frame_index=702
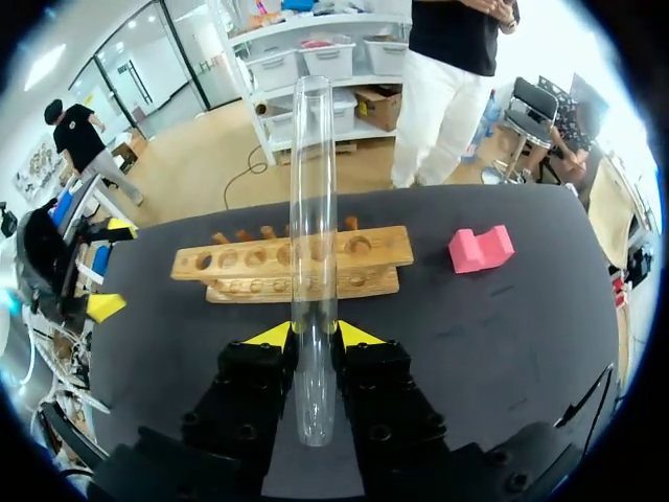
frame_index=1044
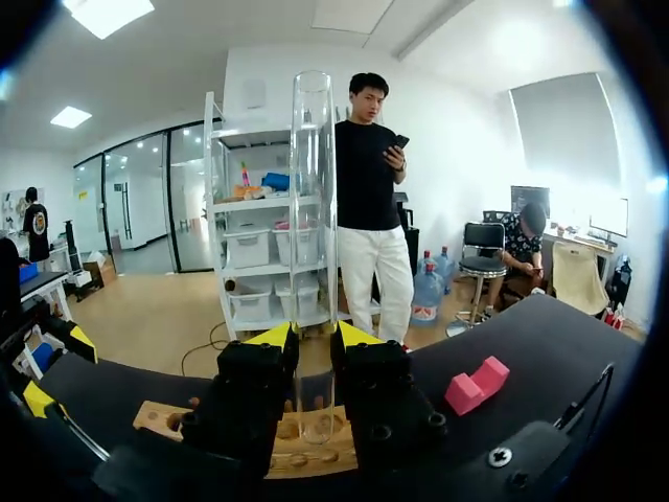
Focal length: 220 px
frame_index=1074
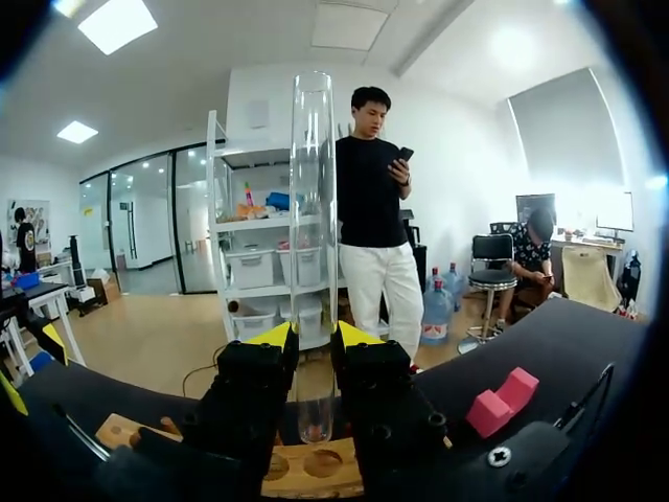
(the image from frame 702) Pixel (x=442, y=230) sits 27cm from the camera.
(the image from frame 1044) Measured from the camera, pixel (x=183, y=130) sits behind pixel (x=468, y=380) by 242cm.
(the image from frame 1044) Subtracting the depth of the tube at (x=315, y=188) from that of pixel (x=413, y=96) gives 162cm.
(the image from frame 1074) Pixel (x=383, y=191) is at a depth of 102cm.
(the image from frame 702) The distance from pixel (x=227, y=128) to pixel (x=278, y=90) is 141cm.
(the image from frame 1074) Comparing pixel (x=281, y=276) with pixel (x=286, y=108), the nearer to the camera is pixel (x=281, y=276).
